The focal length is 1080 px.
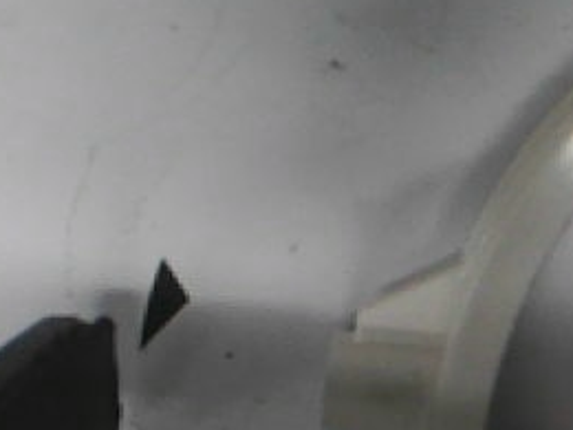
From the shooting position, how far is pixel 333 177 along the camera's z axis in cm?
12.9

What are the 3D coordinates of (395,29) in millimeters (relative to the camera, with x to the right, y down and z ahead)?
(13, -22, 125)

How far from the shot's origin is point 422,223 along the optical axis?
12.9 cm

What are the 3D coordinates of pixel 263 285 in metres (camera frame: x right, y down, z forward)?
(-0.003, 0.008, 0.132)

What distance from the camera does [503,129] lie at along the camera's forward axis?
4.95 inches

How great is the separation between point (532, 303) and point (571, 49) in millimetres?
31

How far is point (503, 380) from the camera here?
13.1 centimetres

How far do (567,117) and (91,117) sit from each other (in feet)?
0.183

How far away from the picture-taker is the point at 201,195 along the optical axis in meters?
0.131

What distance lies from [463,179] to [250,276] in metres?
0.028

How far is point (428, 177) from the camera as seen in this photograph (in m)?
0.128

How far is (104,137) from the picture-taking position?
131 mm

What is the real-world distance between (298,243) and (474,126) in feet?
0.083

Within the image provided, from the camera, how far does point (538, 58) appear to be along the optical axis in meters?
0.124

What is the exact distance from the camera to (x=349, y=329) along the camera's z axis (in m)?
0.130

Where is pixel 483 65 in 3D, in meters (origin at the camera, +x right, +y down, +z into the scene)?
(0.023, -0.018, 0.125)

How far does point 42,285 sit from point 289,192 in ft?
0.102

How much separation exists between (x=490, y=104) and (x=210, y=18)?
3.4cm
